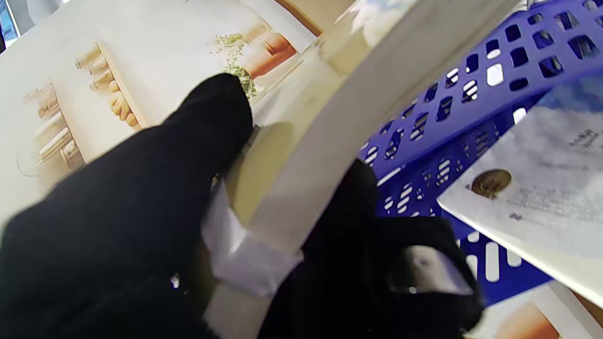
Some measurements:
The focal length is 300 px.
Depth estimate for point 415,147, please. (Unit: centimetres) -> Depth: 22.9 centimetres.
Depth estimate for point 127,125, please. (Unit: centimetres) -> Depth: 77.5 centimetres.
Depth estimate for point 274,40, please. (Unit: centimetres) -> Depth: 77.5 centimetres.
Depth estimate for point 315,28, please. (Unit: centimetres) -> Depth: 76.2 centimetres.
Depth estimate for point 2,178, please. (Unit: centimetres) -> Depth: 79.4 centimetres.
